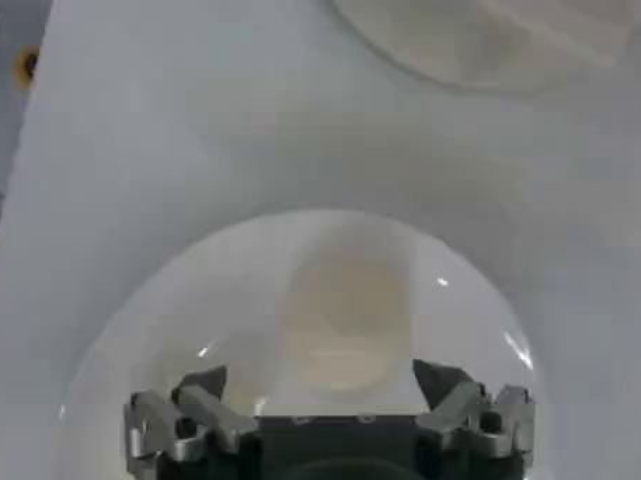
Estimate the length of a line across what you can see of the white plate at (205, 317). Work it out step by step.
Actual size ≈ 28.9 cm
Edges: (83, 363), (535, 363)
Size in pixels = 535 - 83 = 452 px
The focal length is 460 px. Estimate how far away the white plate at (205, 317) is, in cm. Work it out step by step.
Depth = focal length · actual size / size in pixels = 460 · 28.9 / 452 = 29.4 cm
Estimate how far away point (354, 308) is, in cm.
29.4
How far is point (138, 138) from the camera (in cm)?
27.9
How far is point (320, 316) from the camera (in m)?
0.29
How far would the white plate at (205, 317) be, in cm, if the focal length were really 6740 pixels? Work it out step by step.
Depth = focal length · actual size / size in pixels = 6740 · 28.9 / 452 = 430.9 cm
